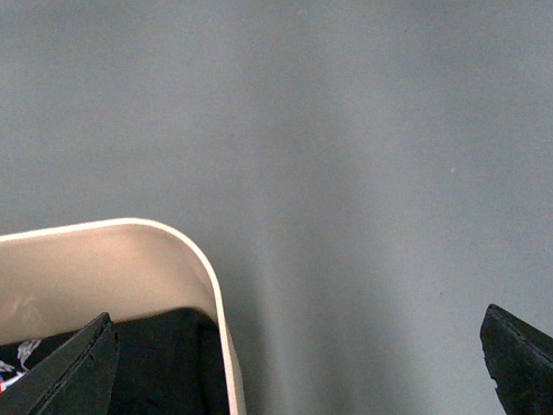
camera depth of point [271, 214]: 48.7 centimeters
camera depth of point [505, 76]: 57.3 centimeters
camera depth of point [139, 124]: 54.7 centimeters
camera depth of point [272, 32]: 61.8 centimeters
